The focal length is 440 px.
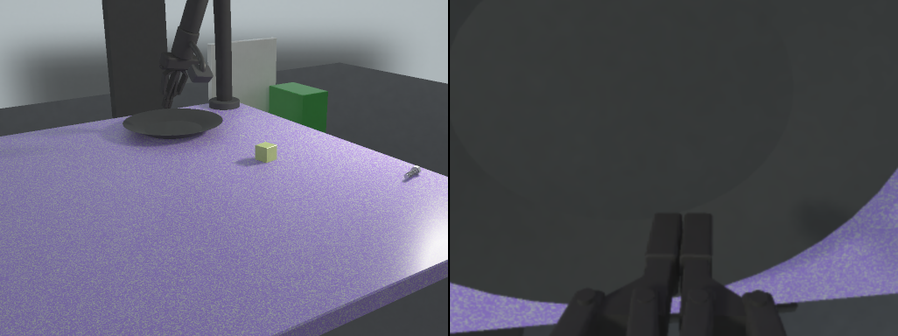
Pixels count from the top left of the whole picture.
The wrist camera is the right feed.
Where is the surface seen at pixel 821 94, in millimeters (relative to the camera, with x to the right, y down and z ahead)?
(64, -32, 186)

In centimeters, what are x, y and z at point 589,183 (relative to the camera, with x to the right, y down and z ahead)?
(-4.0, 0.7, 22.0)

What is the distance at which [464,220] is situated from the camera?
0.719ft

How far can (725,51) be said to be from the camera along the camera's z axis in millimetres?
171

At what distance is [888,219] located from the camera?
276 millimetres

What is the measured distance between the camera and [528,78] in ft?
0.568

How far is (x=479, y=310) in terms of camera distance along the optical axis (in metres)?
0.305

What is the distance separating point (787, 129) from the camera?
0.204 metres

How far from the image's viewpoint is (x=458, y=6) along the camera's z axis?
149 millimetres

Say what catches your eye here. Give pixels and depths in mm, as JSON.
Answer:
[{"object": "plate", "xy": [610, 46], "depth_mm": 166}]

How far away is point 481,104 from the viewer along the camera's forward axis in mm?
181
